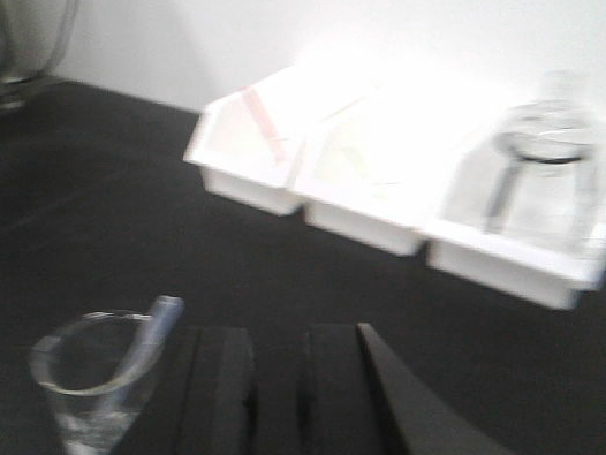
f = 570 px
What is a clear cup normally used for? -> It is normally used for holding drinks.
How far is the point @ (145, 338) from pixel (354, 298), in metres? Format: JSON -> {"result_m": 0.233}
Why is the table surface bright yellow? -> It isn't; it's black.
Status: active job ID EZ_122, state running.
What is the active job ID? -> The active job ID is EZ_122.
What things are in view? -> There are three white trays, a clear cup with a stick-like item in it, another clear container, and dark gripper fingers on a black surface.
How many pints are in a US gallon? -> Eight pints.
